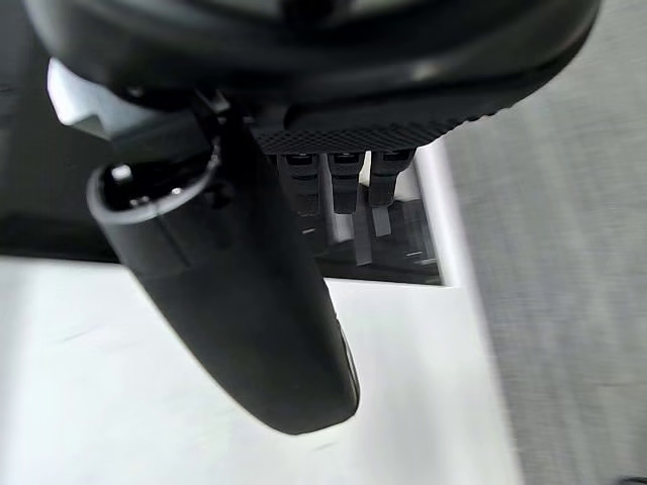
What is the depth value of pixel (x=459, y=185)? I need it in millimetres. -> About 687 mm
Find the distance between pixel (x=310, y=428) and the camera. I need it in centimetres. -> About 8.6 cm
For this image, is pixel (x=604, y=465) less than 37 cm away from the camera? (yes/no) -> No
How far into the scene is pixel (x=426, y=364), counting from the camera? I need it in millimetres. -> About 448 mm
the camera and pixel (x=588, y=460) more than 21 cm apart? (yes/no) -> Yes
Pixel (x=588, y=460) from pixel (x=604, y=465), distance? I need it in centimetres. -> About 2.0 cm
